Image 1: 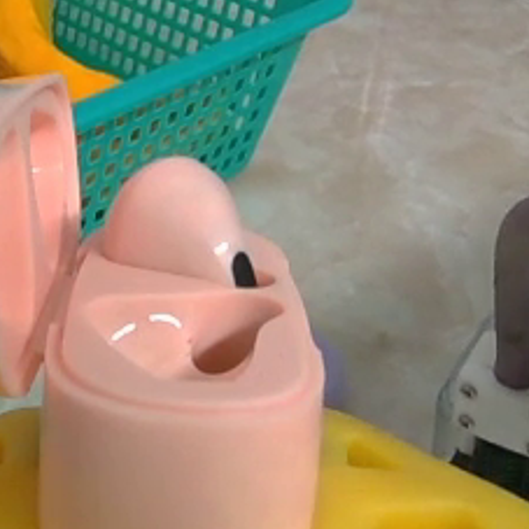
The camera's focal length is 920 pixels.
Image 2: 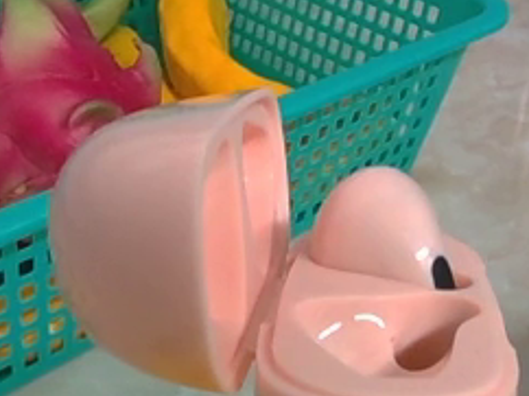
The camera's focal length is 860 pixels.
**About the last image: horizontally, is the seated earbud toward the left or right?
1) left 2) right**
2

